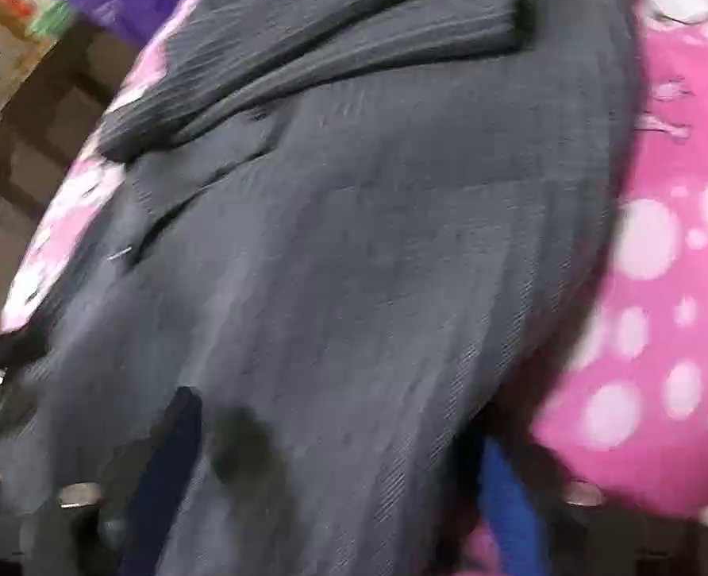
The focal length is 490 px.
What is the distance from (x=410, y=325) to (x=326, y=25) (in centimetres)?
17.5

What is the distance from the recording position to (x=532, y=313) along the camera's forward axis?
0.103 meters

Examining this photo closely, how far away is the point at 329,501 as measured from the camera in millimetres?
100

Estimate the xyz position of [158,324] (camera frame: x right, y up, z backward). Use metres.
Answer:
(-0.069, -0.013, -0.163)

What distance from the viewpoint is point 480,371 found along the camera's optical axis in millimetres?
100

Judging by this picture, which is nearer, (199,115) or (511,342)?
(511,342)

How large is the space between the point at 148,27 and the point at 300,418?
0.926m

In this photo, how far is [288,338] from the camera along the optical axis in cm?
12.3

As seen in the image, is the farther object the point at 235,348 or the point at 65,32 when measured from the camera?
the point at 65,32

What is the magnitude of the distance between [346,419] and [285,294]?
0.121 feet

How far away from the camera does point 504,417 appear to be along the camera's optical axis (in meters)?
0.101

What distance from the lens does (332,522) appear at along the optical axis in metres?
0.098

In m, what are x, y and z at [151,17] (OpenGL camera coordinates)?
(-0.370, 0.503, -0.754)

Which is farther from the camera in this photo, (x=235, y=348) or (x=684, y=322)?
(x=235, y=348)

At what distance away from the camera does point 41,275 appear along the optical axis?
17.75 inches

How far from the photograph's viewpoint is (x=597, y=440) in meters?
0.097

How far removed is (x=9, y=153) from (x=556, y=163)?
2606mm
